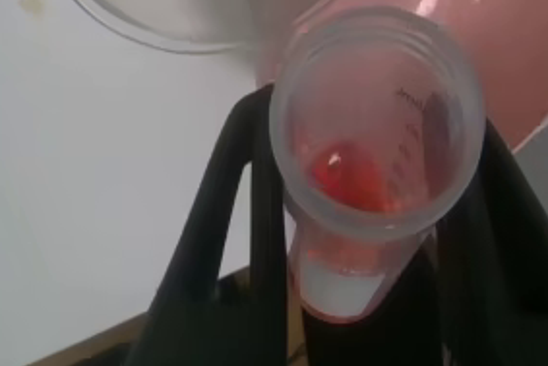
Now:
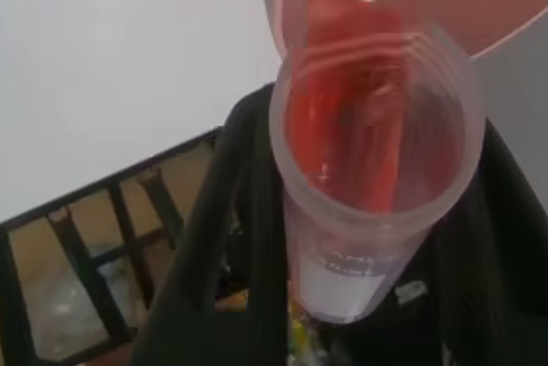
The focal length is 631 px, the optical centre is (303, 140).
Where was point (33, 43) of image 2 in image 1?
[59, 175]
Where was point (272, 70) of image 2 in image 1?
hidden
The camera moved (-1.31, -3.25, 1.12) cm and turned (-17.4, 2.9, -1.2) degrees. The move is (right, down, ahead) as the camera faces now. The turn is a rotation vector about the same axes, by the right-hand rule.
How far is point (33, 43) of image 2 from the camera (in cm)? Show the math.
Same point in image 1: (59, 175)
Lens distortion: small
With the camera's turn undone = (59, 175) rotated by (17.4, -2.9, 1.2) degrees = (14, -27)
Disparity in y = -27 - 43 = -70 px
Pixels from centre = -27 - 140 = -167 px
Depth = (focal length * move down - pixels from centre * move ahead) / disparity = (631 * (-3.25) - (-167) * 1.12) / (-70) = (-2050.75 - (-187.04)) / (-70) = -1863.71 / (-70) = 26.6 cm
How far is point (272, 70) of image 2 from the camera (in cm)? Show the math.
Same point in image 1: hidden, so can't triangulate
Depth by eye: about 36.3 cm
